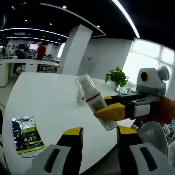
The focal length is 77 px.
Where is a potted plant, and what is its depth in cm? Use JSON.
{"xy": [116, 76], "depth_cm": 115.3}
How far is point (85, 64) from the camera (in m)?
3.403
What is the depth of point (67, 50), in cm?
244.9
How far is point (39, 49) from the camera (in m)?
2.640
